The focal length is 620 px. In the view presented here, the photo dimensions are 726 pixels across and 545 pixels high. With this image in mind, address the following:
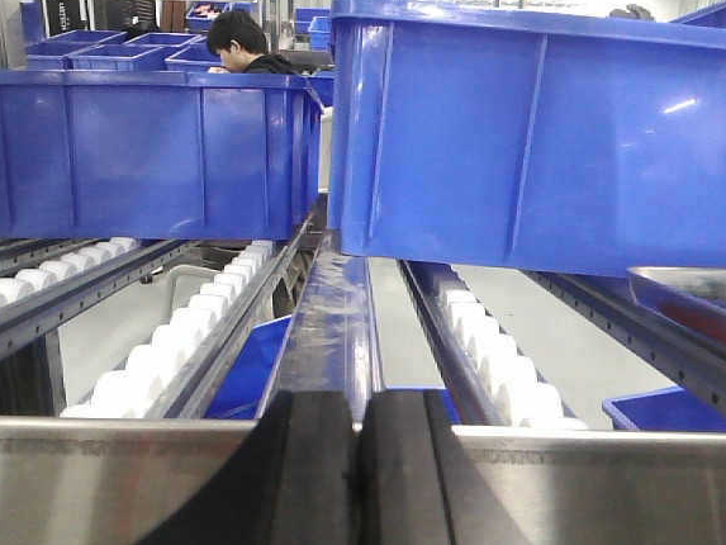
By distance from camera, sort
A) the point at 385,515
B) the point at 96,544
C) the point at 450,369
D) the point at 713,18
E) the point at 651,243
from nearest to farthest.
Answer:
the point at 385,515
the point at 96,544
the point at 450,369
the point at 651,243
the point at 713,18

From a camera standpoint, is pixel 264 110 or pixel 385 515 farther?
pixel 264 110

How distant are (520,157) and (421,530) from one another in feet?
1.295

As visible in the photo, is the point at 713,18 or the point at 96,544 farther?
the point at 713,18

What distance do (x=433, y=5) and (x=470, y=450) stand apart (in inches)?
12.22

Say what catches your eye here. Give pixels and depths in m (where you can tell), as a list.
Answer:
- steel rail (85, 506): 0.163 m
- tray (705, 304)

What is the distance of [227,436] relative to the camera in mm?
155

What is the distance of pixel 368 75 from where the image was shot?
0.412 metres

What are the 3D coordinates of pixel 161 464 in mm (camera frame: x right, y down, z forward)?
(-52, 49, 162)

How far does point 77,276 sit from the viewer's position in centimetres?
53.9

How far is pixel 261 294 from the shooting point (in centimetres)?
52.1

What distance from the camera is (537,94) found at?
419mm

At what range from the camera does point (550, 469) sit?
15.9cm

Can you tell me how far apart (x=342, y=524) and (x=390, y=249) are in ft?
1.255

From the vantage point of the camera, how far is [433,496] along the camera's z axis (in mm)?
78

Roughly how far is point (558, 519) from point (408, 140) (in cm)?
31.0

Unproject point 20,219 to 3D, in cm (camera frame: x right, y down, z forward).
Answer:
(-36.1, -5.6, 65.4)

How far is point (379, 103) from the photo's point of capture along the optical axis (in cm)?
41.7
